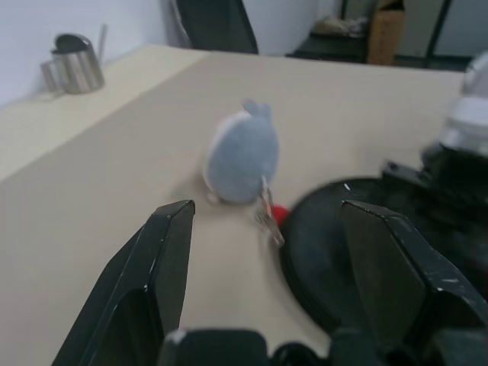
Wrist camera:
A ruler laid along the grey-blue plush toy would read about 10 cm.
